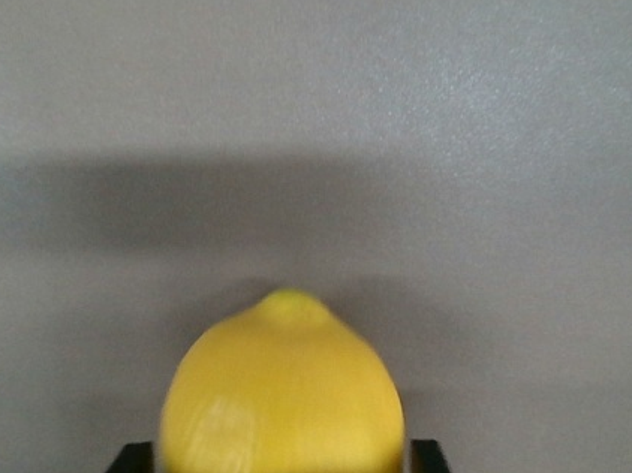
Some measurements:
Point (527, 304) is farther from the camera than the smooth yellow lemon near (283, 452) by 4.5 cm.
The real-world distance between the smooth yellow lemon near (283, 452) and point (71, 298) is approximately 9.1 cm.
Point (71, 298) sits 18.4 cm from the camera.
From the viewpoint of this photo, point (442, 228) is 17.7 cm away.
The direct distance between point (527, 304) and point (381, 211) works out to 5.5 cm.
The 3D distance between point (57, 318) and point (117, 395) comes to 3.2 cm.
